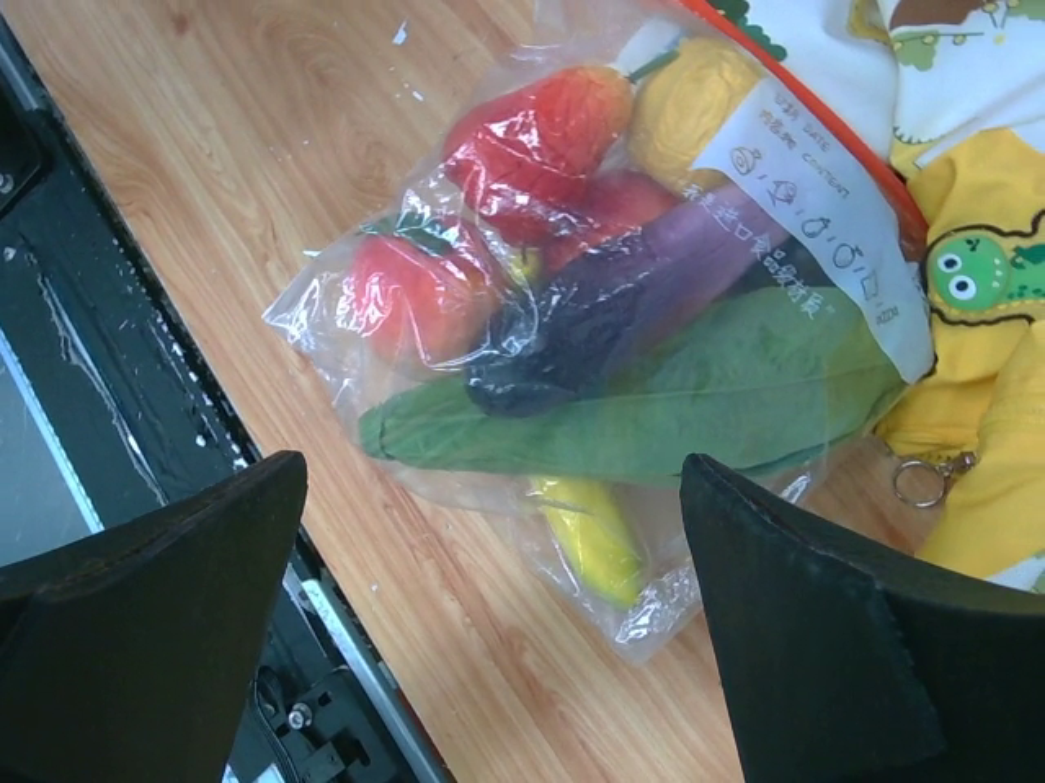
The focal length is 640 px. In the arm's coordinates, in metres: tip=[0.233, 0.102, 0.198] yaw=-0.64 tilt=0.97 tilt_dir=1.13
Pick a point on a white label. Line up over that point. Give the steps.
White label: pixel (817, 212)
Going straight down, the gripper lands at: (574, 457)
Gap right in the picture: about 0.091 m
Gap up in the picture: about 0.091 m
Picture right, in the arm's axes = (cos(yaw), sin(yaw)) = (cos(-0.64), sin(-0.64)) = (0.802, -0.597)
Picture up, in the arm's axes = (-sin(yaw), cos(yaw)) = (0.597, 0.802)
Move = gap right * picture right + gap up * picture up = 0.091 * (0.802, -0.597) + 0.091 * (0.597, 0.802) = (0.127, 0.019) m
Target = tip + move = (0.233, 0.102) + (0.127, 0.019) = (0.360, 0.121) m
Distance to move = sqrt(0.127^2 + 0.019^2) = 0.128 m
Lined up before the move (within 0.02 m)? 0.128 >= 0.02, so no
